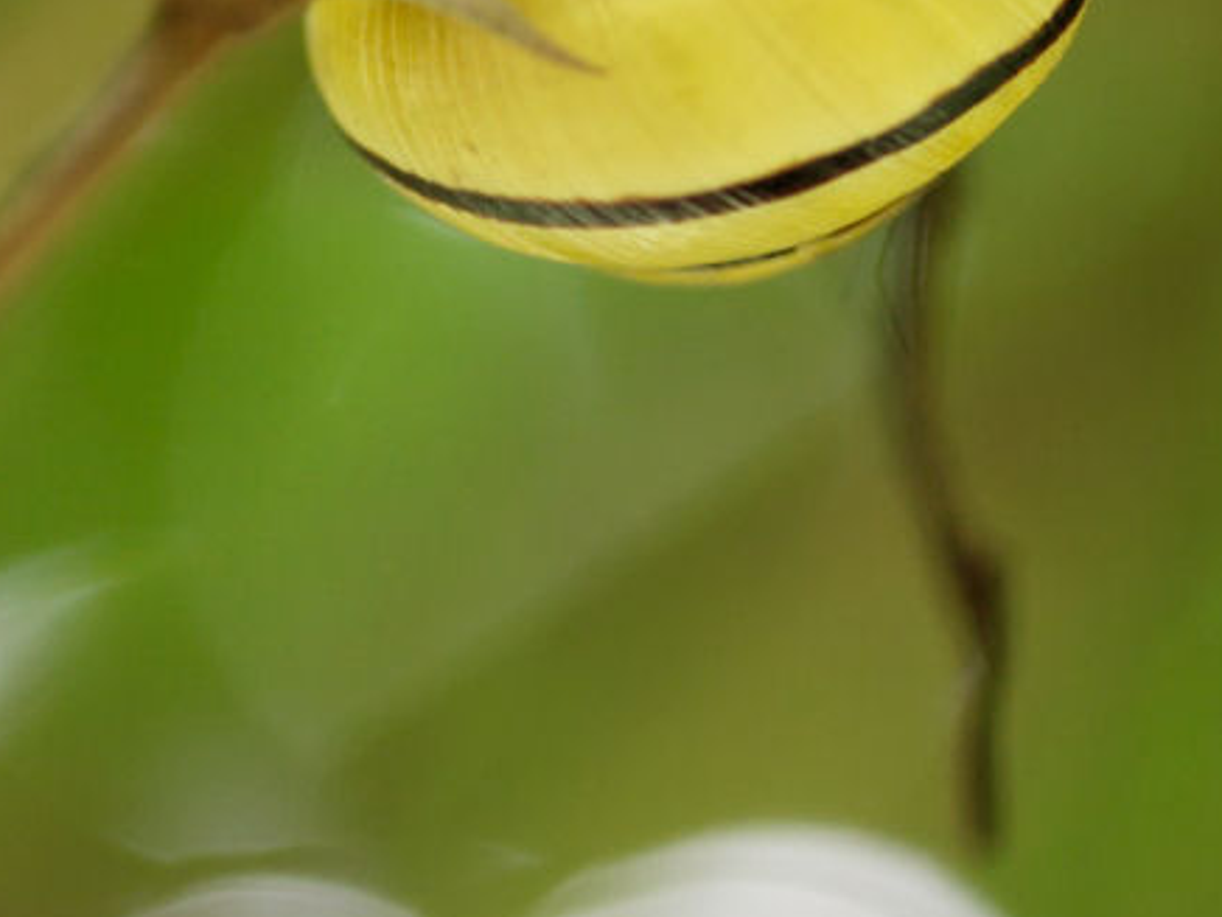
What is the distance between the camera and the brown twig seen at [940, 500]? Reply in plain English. Looking through the camera, the brown twig seen at [940, 500] is about 3 inches away.
